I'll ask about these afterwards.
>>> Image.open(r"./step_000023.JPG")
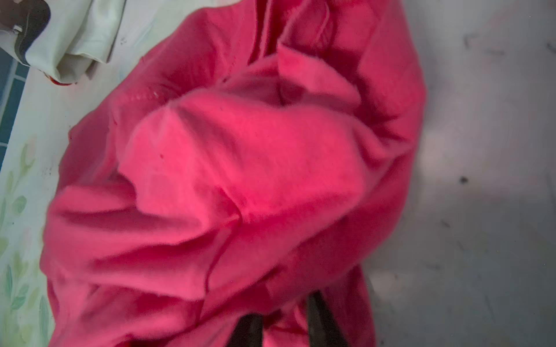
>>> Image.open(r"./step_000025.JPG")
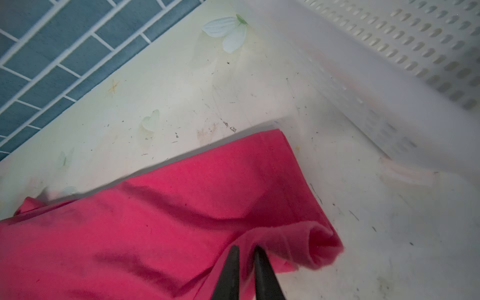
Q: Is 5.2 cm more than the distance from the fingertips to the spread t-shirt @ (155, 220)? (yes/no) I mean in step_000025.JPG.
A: No
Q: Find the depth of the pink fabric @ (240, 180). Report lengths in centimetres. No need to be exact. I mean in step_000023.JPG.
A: I'd say 8 cm.
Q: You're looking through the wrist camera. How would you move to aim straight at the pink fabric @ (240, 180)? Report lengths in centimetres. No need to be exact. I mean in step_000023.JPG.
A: The move is 2 cm to the left and 5 cm up.
